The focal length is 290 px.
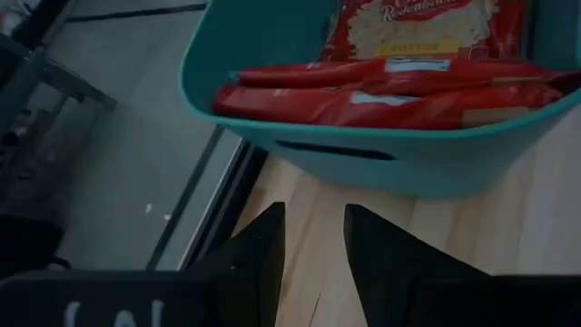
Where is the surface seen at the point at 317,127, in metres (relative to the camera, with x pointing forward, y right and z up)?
(0.115, 0.010, 0.015)

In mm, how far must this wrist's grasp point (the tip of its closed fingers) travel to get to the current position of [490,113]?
77

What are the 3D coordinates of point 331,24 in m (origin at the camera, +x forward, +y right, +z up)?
(0.277, 0.037, 0.134)

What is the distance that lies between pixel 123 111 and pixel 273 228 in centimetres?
241.9

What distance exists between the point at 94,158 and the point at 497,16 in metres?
2.410

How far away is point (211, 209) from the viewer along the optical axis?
251 mm

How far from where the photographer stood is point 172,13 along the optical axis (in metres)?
2.397

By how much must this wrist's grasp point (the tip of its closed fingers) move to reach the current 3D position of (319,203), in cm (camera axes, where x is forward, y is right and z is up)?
(11.9, 1.1, -0.9)

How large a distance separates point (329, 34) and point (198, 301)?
280mm

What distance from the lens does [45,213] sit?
201.9cm

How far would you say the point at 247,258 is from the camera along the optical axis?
64 millimetres

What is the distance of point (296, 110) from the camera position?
148mm

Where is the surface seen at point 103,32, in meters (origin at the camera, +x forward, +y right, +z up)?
(2.853, -1.850, 1.316)

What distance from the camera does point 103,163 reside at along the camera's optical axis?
1.978 metres

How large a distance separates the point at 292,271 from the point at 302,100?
0.130 m

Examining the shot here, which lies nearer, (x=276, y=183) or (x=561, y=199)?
(x=561, y=199)

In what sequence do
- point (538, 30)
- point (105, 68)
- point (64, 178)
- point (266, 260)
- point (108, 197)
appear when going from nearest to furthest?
point (266, 260)
point (538, 30)
point (108, 197)
point (64, 178)
point (105, 68)

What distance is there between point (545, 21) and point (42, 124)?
3.029 m

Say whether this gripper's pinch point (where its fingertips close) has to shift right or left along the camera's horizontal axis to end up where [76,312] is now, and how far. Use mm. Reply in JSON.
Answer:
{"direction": "left", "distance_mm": 36}

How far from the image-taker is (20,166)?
2091mm

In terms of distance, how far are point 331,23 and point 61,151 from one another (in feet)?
8.979

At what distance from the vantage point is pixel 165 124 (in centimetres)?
185.0

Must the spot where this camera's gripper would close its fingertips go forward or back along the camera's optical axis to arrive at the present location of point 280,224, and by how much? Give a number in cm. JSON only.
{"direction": "back", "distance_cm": 2.1}

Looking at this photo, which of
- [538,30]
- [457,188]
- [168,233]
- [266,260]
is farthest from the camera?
[168,233]

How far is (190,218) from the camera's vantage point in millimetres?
1469

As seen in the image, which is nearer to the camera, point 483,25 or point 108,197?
point 483,25
